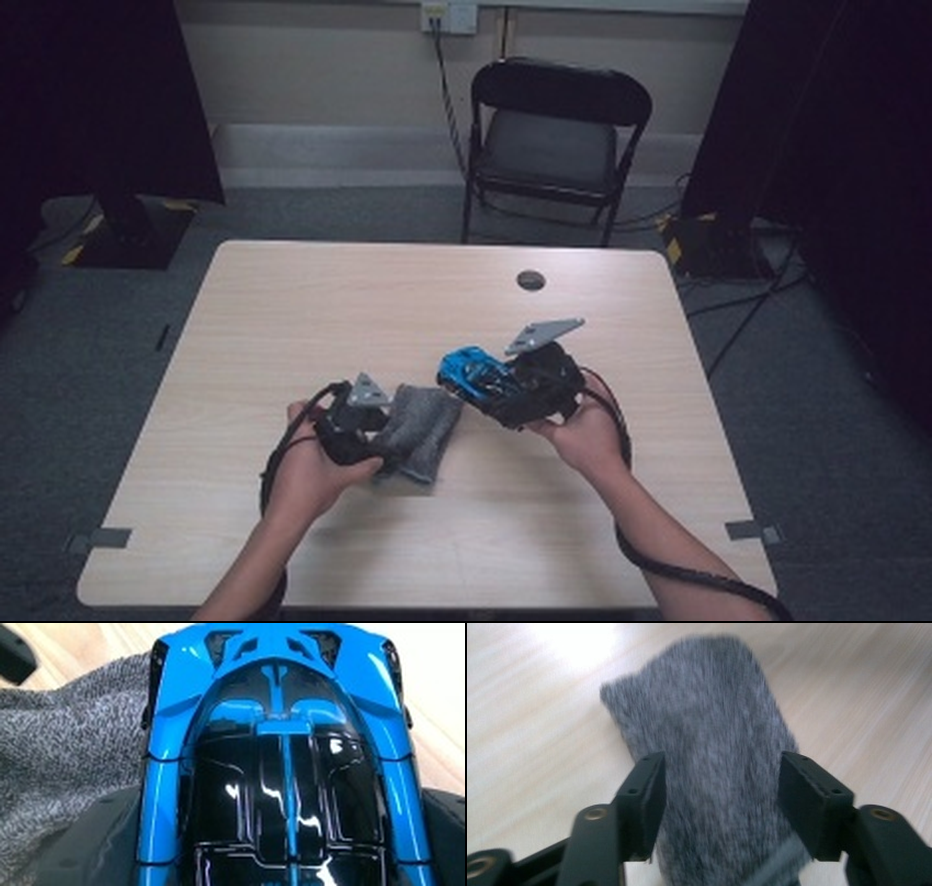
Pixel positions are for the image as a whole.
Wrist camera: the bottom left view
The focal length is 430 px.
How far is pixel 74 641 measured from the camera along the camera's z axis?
0.27m

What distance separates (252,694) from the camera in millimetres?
90

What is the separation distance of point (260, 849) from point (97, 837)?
0.03m

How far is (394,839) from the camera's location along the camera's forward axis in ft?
0.26

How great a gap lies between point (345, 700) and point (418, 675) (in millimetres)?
175

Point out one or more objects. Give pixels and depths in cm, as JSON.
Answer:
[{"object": "cloth", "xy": [18, 782], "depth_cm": 17.7}]

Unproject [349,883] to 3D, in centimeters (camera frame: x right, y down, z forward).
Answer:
(1.9, 2.1, 7.0)

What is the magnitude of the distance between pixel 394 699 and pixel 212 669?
1.57 inches

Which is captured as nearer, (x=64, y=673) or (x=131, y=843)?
(x=131, y=843)

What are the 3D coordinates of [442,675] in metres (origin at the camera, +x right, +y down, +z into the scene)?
(0.118, -0.044, 0.242)

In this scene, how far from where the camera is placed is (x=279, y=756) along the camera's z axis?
7.7cm

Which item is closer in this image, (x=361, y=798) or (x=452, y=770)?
(x=361, y=798)

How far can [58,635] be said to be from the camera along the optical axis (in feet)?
0.89

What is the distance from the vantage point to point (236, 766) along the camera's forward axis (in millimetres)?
77

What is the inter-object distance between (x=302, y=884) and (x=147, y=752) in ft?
0.13

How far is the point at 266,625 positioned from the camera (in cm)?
10.6

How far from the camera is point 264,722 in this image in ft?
0.27

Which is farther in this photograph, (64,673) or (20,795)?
(64,673)
